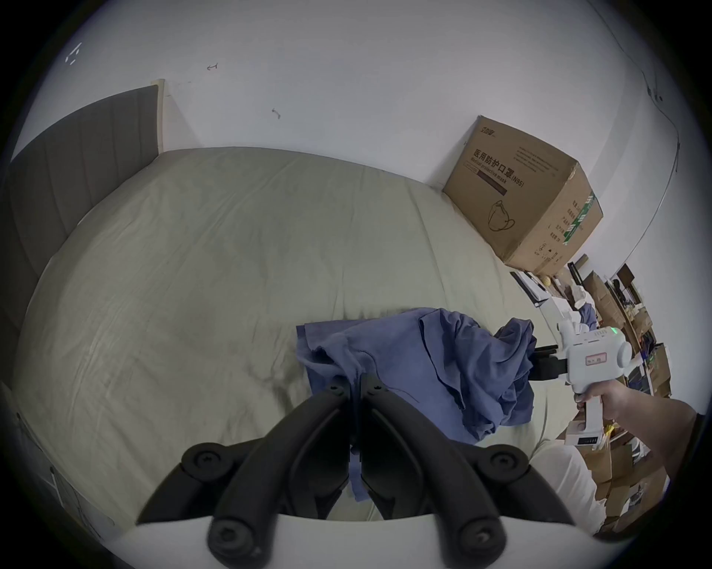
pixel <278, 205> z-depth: 18 in
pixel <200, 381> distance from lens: 7 in
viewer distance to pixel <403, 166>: 37 in
